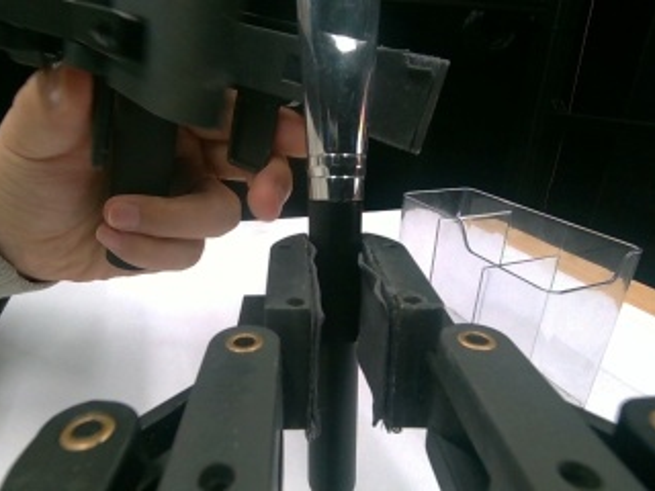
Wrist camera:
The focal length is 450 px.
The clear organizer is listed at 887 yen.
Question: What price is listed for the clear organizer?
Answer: The clear organizer is listed at 887 yen.

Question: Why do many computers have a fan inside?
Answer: The fan moves air over hot parts such as the processor to keep them from overheating.

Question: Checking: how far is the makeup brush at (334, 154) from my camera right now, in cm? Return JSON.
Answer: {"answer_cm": 8.5}

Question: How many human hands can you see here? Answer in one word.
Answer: One

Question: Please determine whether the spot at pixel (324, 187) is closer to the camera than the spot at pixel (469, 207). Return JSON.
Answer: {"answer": true}

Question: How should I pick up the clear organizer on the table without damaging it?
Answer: Lift it gently by its outer walls with both hands, since thin clear plastic can crack or scratch.

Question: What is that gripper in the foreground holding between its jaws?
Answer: It is holding a brush with a black handle and a shiny silver metal collar.

